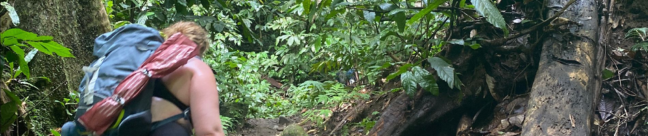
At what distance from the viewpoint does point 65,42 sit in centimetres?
259

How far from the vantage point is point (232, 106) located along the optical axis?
5.65 meters

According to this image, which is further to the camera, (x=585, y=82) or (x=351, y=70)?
(x=351, y=70)

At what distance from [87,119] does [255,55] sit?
658 centimetres

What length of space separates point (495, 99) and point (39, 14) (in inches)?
129

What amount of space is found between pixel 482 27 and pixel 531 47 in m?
0.43

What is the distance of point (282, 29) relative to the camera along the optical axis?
28.9 ft

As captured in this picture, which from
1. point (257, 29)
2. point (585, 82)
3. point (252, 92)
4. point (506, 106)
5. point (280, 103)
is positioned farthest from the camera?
point (257, 29)

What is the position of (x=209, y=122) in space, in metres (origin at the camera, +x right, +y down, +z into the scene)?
(-0.47, 0.23, 1.66)

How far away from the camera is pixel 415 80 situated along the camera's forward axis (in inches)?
115

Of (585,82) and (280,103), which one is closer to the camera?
(585,82)

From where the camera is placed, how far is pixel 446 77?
2854 millimetres

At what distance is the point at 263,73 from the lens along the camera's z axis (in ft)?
31.2

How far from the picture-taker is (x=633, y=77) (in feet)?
9.93

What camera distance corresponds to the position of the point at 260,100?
7.29 meters

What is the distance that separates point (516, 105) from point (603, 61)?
0.70 meters

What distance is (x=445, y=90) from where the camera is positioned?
3432 mm

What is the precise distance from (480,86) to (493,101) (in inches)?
7.3

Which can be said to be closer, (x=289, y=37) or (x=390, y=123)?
(x=390, y=123)

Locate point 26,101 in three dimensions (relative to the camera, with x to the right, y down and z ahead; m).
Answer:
(-1.71, 0.19, 2.34)

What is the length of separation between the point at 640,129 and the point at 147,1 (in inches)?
164

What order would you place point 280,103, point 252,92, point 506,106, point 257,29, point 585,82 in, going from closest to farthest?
point 585,82, point 506,106, point 252,92, point 280,103, point 257,29

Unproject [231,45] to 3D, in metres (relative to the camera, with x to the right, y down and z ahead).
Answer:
(-2.36, -0.58, 10.42)
